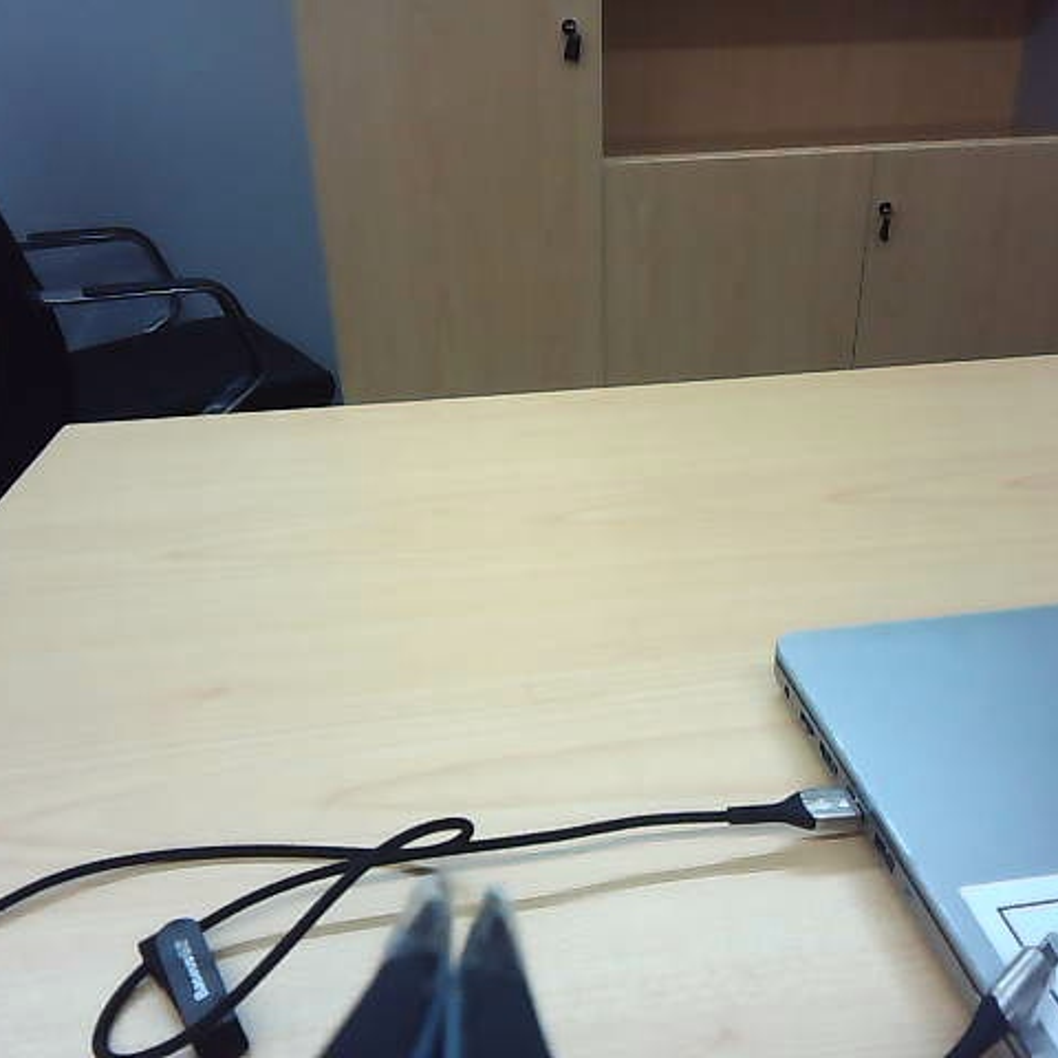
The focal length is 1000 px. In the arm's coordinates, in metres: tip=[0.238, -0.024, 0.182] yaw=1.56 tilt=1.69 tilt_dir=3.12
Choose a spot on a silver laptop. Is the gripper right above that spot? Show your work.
Silver laptop: pixel (1054, 739)
Where the gripper would land: below the picture
Gap right in the picture ≈ 0.164 m
Gap up in the picture ≈ 0.207 m
Picture right, in the arm's axes = (cos(yaw), sin(yaw)) = (cos(1.56), sin(1.56)) = (0.011, 1.000)
Picture up, in the arm's axes = (-sin(yaw), cos(yaw)) = (-1.000, 0.011)
Move = gap right × picture right + gap up × picture up = 0.164 × (0.011, 1.000) + 0.207 × (-1.000, 0.011) = (-0.205, 0.166) m
Target = tip + move = (0.238, -0.024) + (-0.205, 0.166) = (0.033, 0.142) m
Length of the move = √((-0.205)² + 0.166²) = 0.264 m
Lined up (within 0.02 m)? 0.264 ≥ 0.02, so no
